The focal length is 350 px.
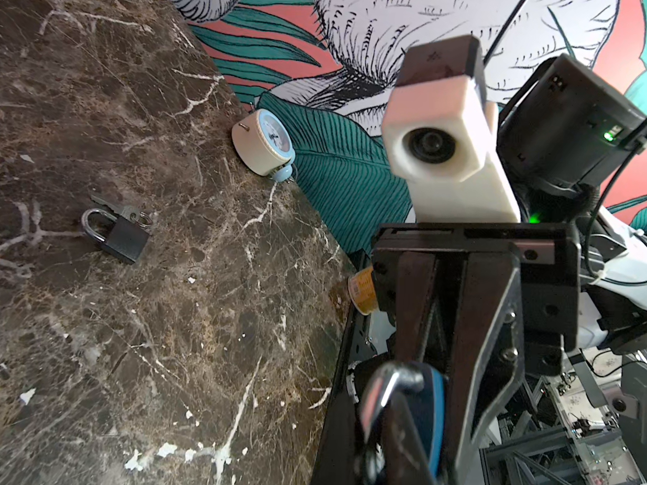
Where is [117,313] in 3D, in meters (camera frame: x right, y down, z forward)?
(-0.160, 0.051, 0.310)

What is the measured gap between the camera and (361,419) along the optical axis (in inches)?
3.39

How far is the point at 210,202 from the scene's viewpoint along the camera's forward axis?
0.449 meters

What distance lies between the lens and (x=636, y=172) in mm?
574

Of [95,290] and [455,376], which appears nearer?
[455,376]

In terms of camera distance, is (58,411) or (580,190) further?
(58,411)

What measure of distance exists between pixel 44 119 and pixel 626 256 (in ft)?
1.687

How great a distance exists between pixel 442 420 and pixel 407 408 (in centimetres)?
4.2

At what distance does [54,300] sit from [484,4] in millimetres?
640

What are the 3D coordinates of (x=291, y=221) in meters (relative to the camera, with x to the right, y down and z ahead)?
(-0.049, -0.035, 0.583)

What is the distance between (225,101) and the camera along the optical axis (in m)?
0.570

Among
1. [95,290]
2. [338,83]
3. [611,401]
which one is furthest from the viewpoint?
[611,401]

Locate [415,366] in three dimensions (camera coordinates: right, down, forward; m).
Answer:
(0.030, 0.037, 0.113)

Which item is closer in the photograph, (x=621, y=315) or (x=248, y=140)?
(x=621, y=315)

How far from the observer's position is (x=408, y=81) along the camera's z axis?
0.411 ft

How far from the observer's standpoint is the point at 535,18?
1.649 feet

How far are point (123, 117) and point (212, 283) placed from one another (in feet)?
0.614

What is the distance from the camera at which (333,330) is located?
1.816 feet

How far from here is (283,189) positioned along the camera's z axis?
60.5 cm

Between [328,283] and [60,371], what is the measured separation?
38.2 centimetres

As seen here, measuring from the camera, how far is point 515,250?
148 mm

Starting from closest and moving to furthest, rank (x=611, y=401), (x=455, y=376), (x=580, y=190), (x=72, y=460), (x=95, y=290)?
(x=455, y=376)
(x=580, y=190)
(x=72, y=460)
(x=95, y=290)
(x=611, y=401)

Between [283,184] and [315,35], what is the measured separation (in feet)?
0.822
